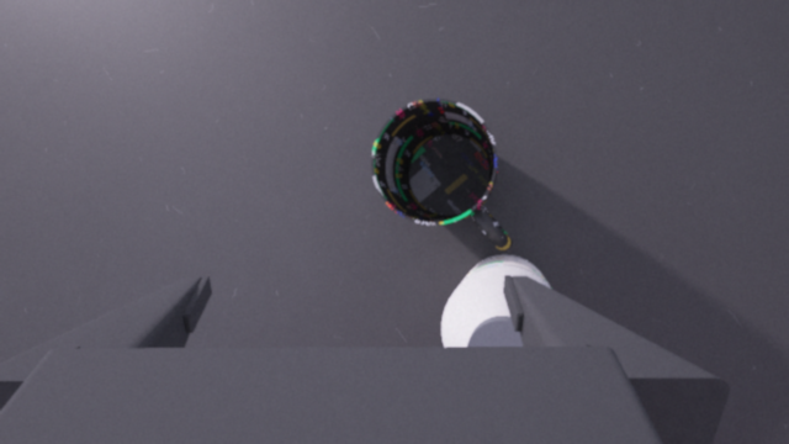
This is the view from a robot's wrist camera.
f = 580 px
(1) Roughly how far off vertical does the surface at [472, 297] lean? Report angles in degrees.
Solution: 25 deg
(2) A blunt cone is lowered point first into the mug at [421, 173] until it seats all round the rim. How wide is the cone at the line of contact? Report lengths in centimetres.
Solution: 7 cm
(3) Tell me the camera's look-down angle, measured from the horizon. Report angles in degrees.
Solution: 79 deg
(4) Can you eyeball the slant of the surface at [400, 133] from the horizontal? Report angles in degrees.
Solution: 88 deg
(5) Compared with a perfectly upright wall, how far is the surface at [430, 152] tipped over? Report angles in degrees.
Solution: 90 deg
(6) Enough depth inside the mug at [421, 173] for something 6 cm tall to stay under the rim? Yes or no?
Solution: Yes
